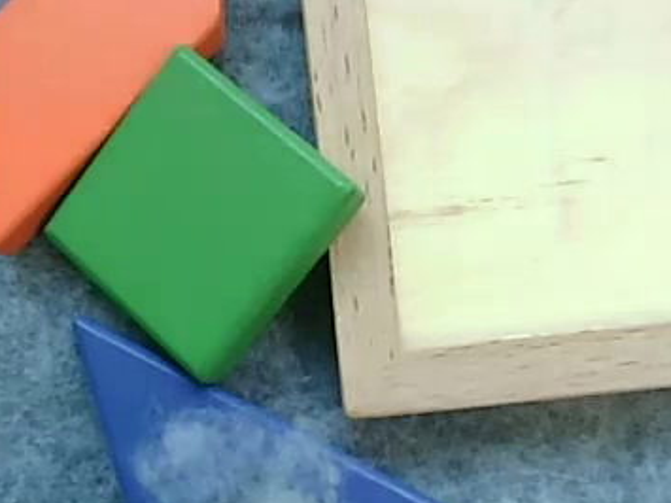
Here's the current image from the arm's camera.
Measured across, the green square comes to 1.4 inches.
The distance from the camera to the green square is 4.7 inches.
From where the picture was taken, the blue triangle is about 4.9 inches away.
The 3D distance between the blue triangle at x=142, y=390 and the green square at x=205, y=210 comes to 1.1 inches.
